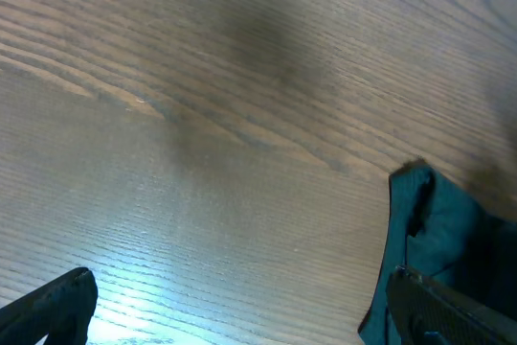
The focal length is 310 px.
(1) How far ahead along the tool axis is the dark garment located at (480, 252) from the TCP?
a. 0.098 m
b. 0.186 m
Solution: b
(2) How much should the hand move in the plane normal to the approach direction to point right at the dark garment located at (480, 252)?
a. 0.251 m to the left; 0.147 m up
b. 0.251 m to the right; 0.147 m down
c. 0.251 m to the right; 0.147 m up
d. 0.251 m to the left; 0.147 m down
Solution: b
